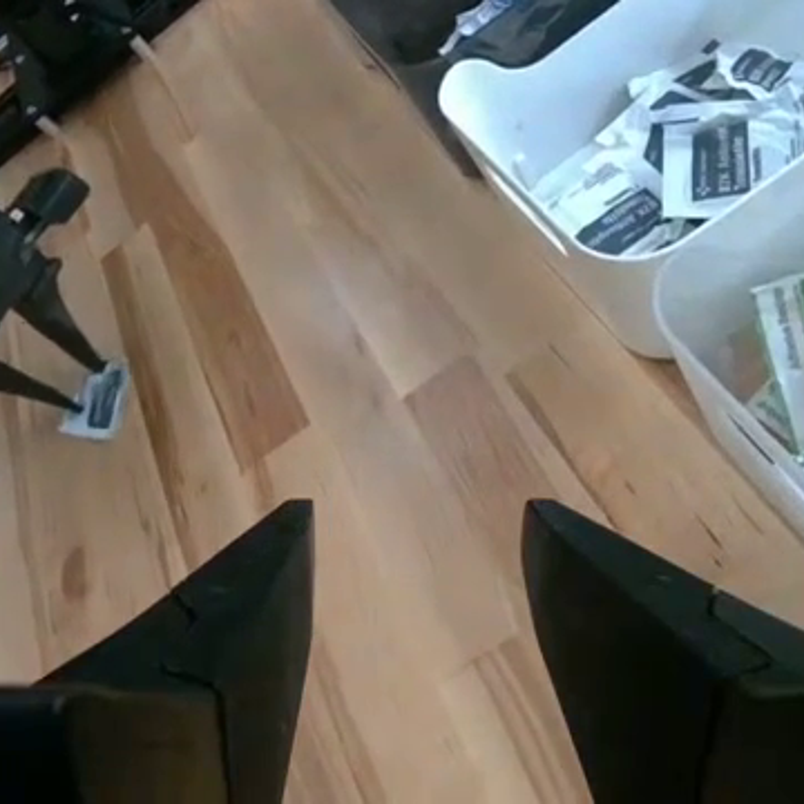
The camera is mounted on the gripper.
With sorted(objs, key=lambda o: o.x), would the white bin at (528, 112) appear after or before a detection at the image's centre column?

after

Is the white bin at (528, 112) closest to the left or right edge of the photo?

right

